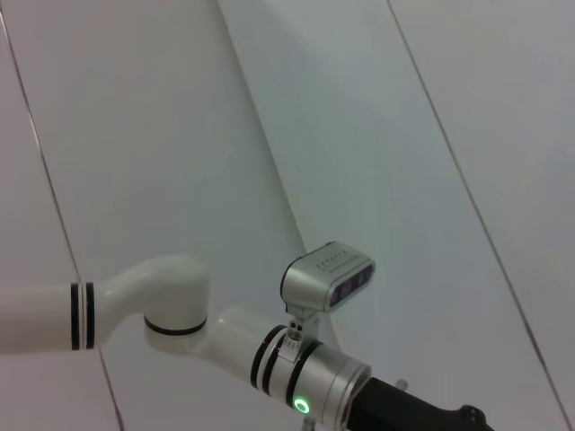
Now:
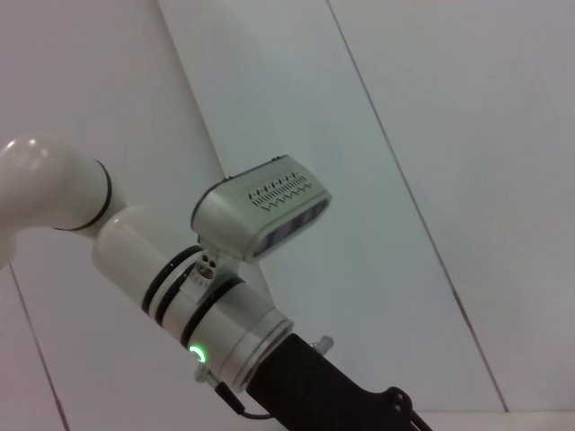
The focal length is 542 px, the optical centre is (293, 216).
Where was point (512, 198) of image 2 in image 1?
out of view
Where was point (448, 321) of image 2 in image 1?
[519, 356]
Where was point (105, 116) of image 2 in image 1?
[173, 133]
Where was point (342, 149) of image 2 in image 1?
[408, 170]
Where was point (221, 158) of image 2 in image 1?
[283, 176]
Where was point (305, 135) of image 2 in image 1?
[369, 155]
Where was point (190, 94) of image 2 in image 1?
[255, 113]
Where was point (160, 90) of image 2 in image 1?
[226, 108]
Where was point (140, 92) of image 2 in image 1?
[207, 110]
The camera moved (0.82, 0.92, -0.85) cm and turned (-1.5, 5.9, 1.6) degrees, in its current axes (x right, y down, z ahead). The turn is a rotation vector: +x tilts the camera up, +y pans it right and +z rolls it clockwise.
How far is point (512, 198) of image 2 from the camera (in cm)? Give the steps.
In image 1: out of view, so can't triangulate
Depth ≈ 59.7 cm
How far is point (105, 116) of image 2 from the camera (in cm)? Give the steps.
In image 1: (173, 133)
Lens distortion: small
Corrected for the turn = (173, 133) rotated by (1.5, -5.9, -1.6) degrees = (110, 120)
Parallax in x = 110 - 105 = 5 px, too small to triangulate
Depth ≈ 97.3 cm
